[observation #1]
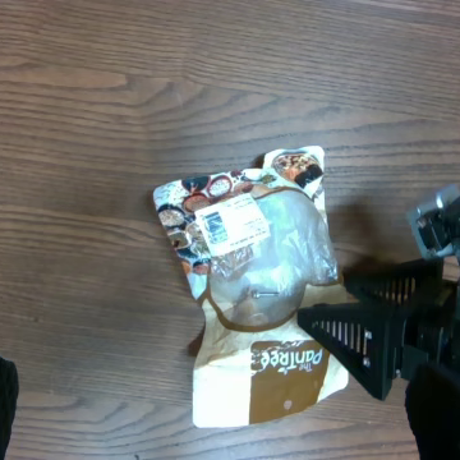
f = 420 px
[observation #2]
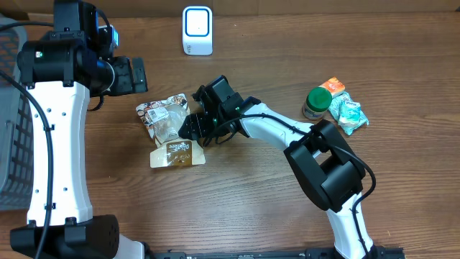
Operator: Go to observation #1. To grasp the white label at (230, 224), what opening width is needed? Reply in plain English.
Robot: From the image, the width of the white label at (230, 224) is estimated at 49 mm.
